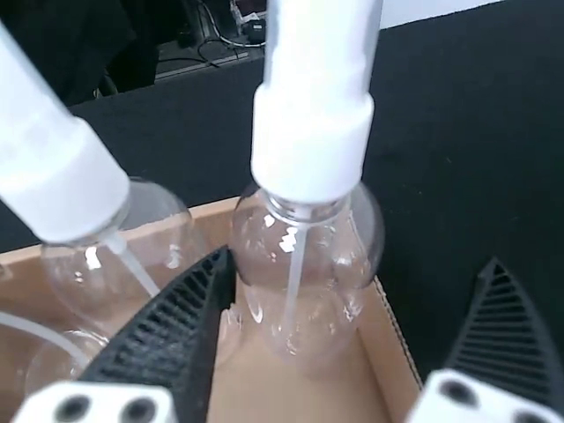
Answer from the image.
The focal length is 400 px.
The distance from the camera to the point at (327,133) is 0.085 meters.
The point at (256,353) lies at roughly 0.173 meters from the camera.
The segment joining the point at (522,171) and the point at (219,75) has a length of 0.202 meters.
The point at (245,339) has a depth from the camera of 0.177 meters.
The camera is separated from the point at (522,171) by 0.214 meters.
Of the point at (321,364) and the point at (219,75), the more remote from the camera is the point at (219,75).
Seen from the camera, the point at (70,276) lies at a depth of 0.099 meters.
